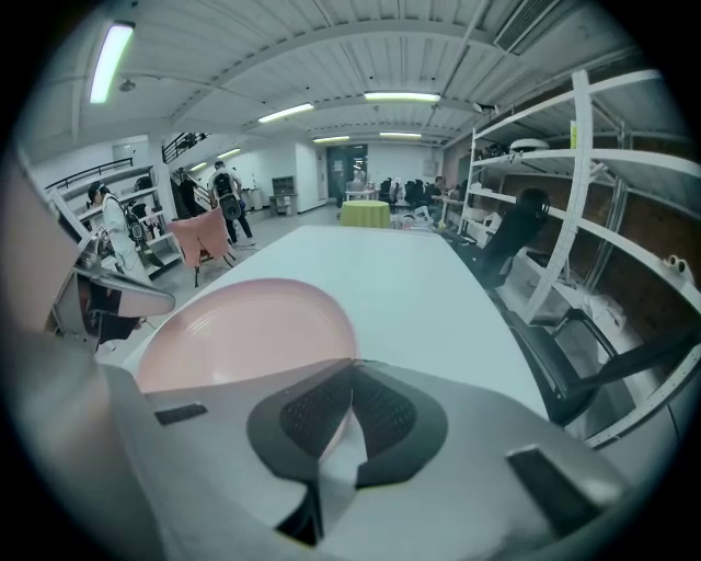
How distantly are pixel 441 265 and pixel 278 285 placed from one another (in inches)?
15.17

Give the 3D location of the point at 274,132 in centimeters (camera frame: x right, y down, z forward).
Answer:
(-233.2, -439.1, 379.5)

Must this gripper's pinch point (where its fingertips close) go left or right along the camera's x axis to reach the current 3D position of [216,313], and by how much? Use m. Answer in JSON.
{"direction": "left", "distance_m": 0.134}

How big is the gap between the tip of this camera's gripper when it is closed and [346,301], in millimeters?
175

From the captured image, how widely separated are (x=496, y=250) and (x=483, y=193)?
54.34 inches

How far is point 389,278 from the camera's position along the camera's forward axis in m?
0.341

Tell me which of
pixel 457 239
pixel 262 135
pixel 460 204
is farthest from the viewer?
pixel 262 135

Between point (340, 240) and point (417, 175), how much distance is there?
630.9cm

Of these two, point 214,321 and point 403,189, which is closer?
point 214,321

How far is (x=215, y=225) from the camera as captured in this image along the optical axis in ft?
4.989

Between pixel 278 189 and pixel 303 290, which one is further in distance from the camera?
pixel 278 189

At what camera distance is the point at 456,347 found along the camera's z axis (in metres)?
0.192

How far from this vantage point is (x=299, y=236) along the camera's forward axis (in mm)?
613

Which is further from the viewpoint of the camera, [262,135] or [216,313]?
[262,135]

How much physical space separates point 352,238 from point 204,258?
6.831 ft

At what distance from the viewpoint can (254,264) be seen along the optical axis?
1.355 feet

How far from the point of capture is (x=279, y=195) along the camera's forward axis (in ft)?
16.147

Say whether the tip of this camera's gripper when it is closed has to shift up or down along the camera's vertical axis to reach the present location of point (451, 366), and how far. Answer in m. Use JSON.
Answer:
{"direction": "down", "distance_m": 0.059}

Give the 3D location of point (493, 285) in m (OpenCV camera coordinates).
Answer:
(1.131, 0.076, 1.066)

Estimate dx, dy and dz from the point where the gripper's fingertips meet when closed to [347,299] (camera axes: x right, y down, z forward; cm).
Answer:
(0.2, -1.1, 18.0)

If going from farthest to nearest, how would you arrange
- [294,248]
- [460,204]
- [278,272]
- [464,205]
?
1. [460,204]
2. [464,205]
3. [294,248]
4. [278,272]

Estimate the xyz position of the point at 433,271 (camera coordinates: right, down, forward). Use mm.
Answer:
(196, -11, 367)

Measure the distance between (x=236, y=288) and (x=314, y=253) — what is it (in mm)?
319

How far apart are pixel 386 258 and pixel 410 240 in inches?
7.09

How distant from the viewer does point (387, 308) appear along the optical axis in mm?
265

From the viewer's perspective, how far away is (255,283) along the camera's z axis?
0.157 m

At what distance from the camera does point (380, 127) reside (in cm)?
402.5
